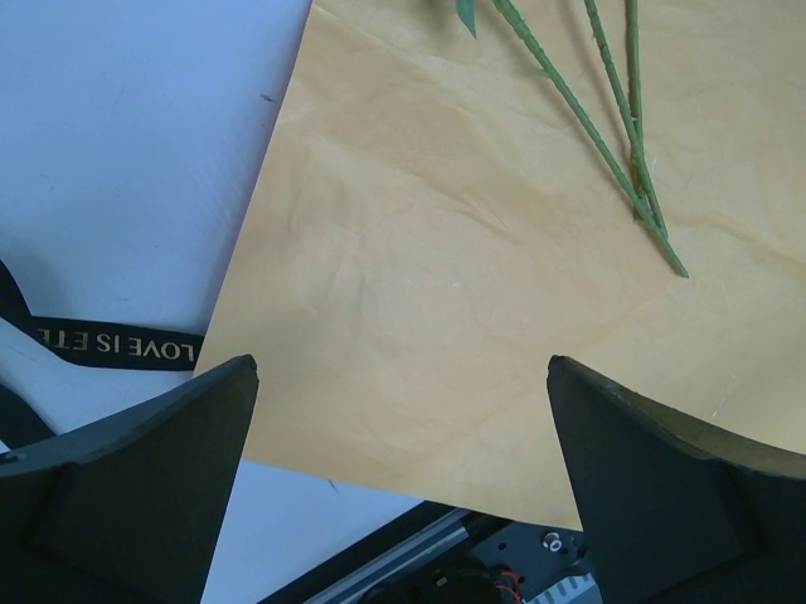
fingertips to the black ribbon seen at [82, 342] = 20 cm
